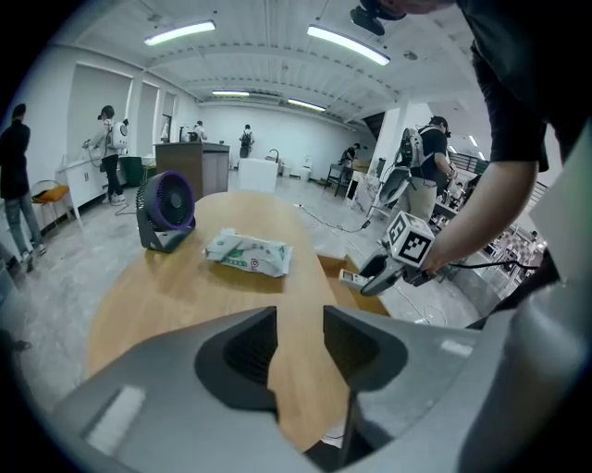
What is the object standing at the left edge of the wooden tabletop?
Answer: It is a small dark fan with a purple rim on a stand.
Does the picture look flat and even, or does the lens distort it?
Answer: It has a strong wide-angle fisheye distortion, with dark corners around the view.
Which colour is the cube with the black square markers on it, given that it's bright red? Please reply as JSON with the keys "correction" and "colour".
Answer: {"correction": "The cube is not red", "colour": "white"}
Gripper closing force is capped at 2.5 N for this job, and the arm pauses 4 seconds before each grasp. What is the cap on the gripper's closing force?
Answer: 2.5 N
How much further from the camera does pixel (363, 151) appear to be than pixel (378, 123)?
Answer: 1.57 metres.
